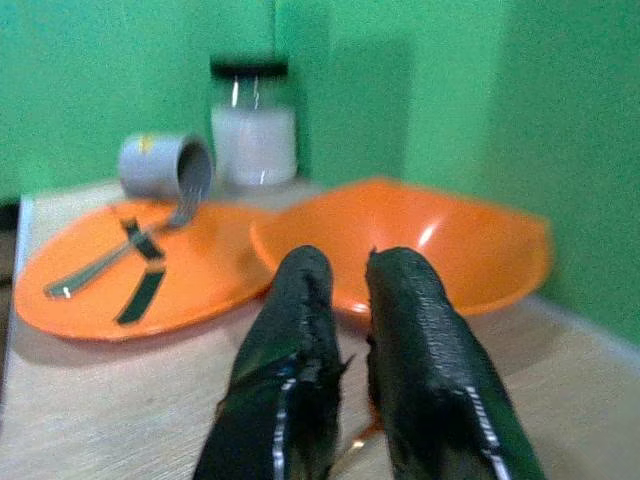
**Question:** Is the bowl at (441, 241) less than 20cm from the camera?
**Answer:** No.

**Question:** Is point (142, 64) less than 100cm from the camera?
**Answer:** Yes.

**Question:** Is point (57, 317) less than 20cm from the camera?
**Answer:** No.

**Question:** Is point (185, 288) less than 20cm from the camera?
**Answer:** No.

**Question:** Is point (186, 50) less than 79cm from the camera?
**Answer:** Yes.

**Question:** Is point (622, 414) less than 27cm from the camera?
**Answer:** Yes.

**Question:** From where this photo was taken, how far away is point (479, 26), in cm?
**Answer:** Approx. 28.4cm.

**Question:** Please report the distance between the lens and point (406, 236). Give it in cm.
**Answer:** Approx. 31.8cm.

